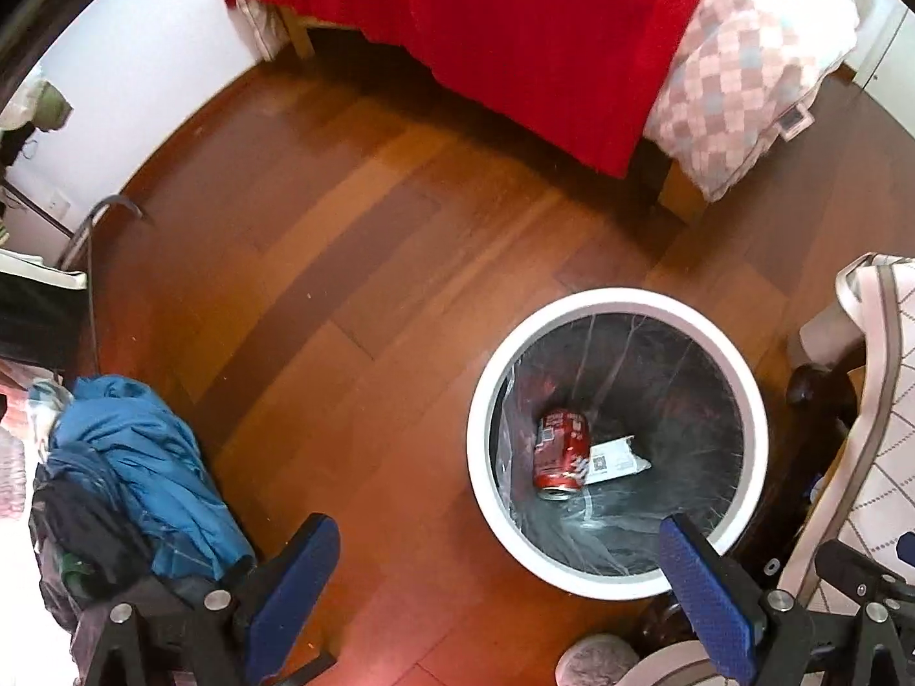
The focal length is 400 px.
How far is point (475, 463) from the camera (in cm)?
28.1
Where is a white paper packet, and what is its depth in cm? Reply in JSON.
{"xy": [617, 464], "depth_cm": 46.2}
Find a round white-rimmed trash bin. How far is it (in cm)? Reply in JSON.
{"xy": [494, 494], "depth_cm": 27.8}
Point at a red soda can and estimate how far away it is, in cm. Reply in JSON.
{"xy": [562, 458], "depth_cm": 46.1}
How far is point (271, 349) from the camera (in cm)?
59.5
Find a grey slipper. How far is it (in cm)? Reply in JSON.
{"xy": [597, 668], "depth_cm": 41.5}
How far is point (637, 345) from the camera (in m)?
0.352
